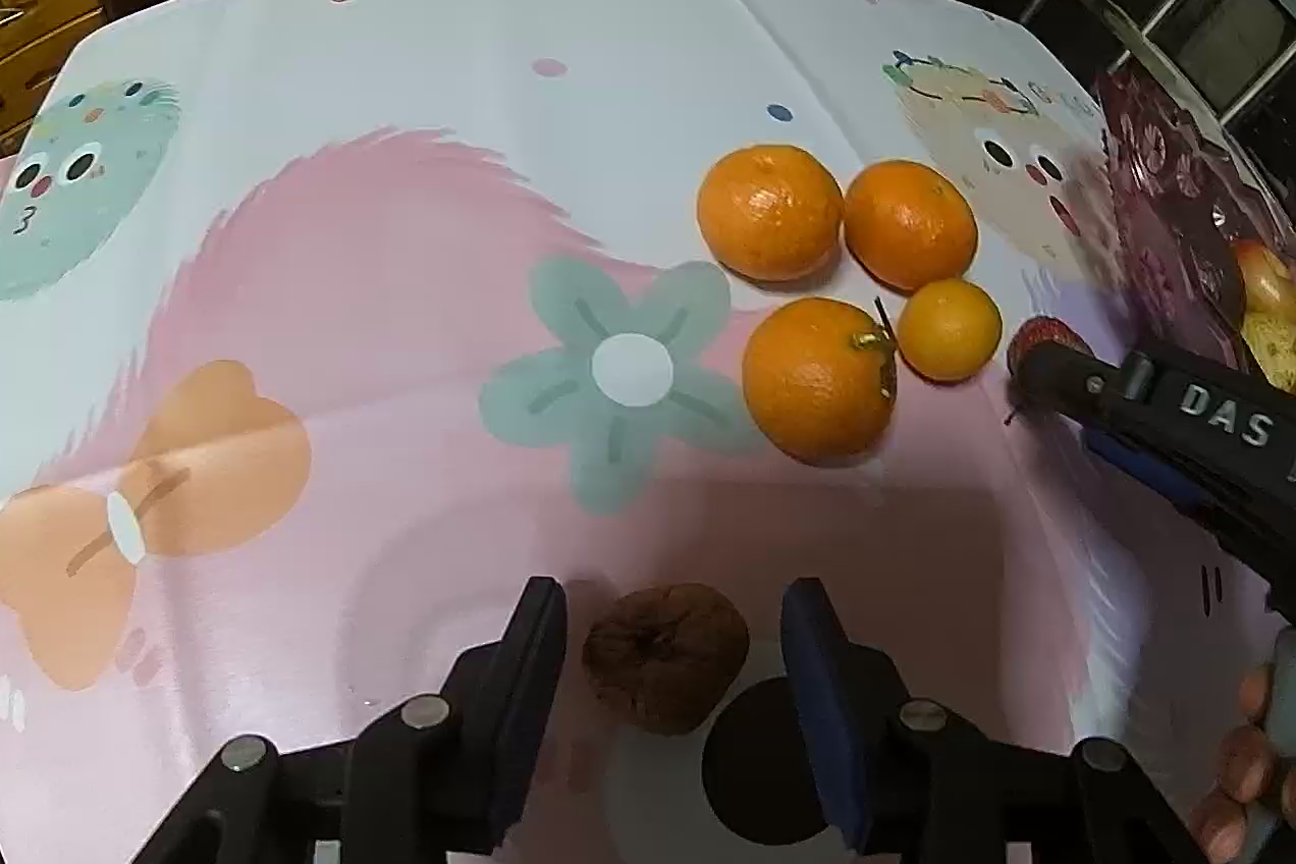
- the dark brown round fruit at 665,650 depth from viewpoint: 4.4 inches
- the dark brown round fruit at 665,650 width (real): 1.1 inches
